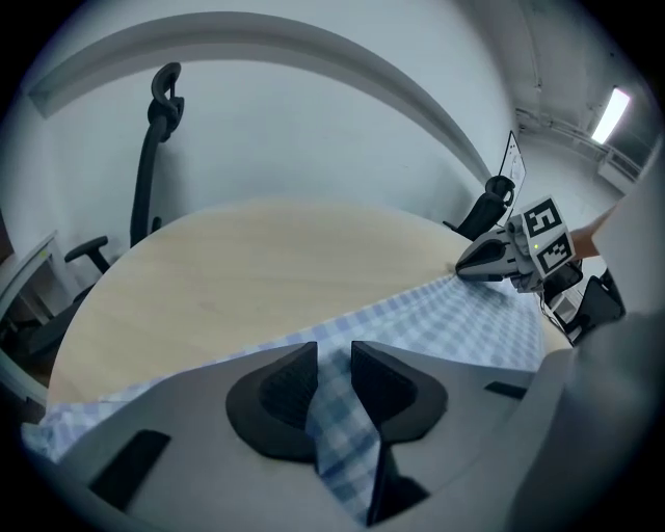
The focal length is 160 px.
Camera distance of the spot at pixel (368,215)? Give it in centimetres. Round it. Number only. 44
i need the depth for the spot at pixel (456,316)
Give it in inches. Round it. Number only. 6
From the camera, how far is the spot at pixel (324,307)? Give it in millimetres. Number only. 142
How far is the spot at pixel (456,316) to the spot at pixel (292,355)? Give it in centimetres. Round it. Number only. 19
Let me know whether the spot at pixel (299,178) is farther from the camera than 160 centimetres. No.
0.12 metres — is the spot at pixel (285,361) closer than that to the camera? Yes.
